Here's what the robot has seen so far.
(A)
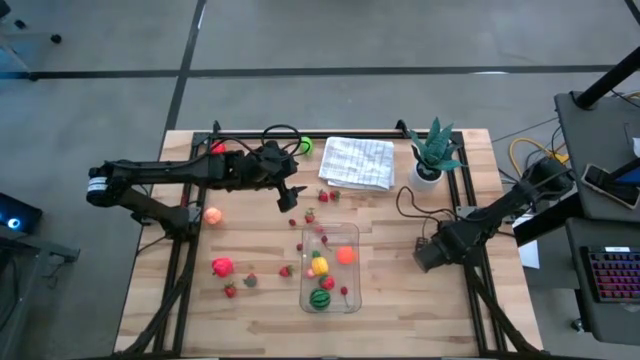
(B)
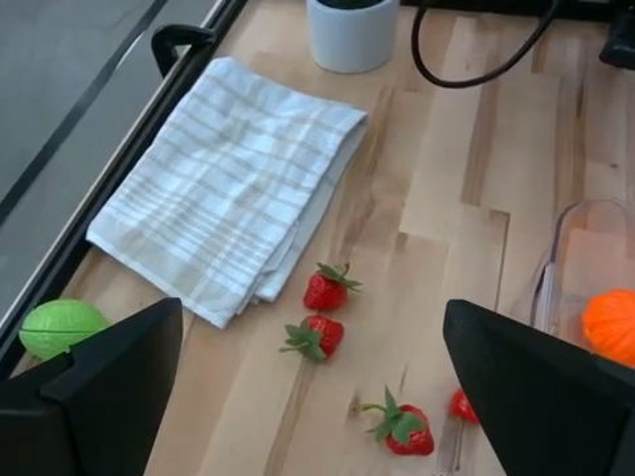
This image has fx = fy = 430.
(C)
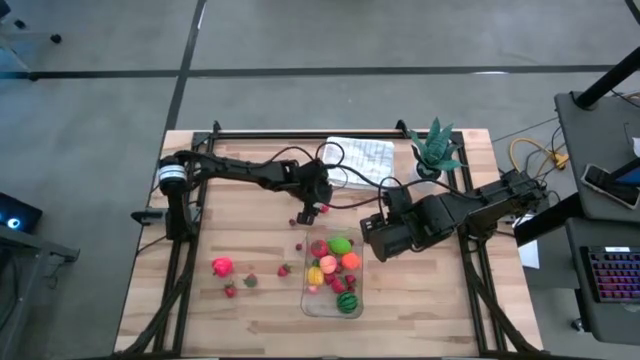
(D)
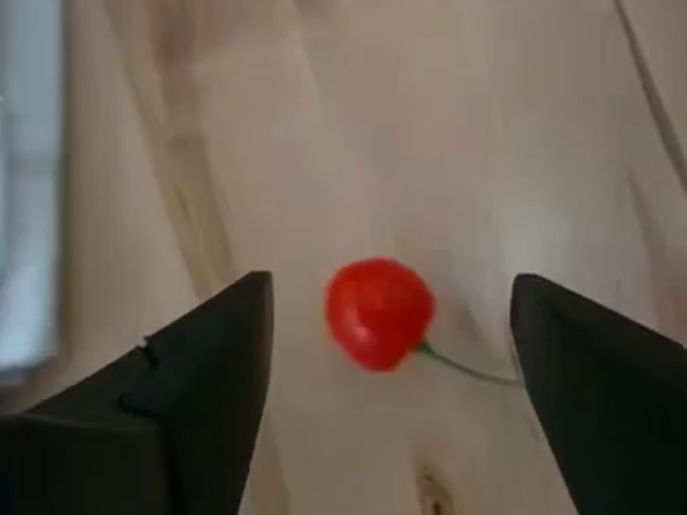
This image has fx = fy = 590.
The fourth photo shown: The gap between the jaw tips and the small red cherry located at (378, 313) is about 20 millimeters.
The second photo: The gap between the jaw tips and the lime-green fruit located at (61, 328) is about 294 millimeters.
